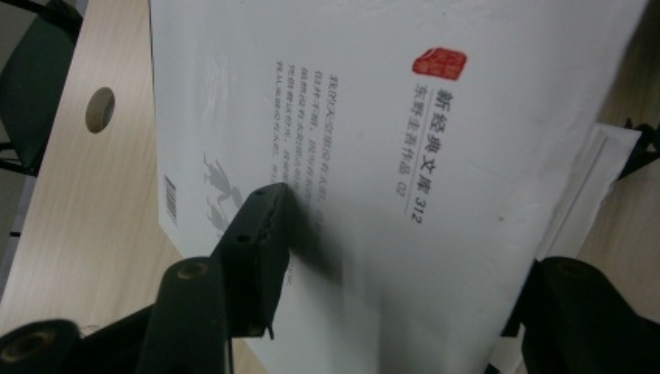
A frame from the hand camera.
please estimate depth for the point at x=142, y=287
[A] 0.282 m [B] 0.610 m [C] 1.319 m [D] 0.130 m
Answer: [A] 0.282 m
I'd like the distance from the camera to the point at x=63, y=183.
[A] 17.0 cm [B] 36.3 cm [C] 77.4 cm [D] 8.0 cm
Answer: [B] 36.3 cm
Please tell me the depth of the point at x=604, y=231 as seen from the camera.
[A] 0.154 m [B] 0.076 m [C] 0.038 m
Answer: [A] 0.154 m
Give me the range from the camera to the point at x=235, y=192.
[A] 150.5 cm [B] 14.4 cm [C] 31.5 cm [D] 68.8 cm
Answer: [B] 14.4 cm
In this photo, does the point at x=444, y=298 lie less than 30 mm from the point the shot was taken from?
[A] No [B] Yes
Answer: [A] No
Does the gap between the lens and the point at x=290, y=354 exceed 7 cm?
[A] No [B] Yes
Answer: [B] Yes
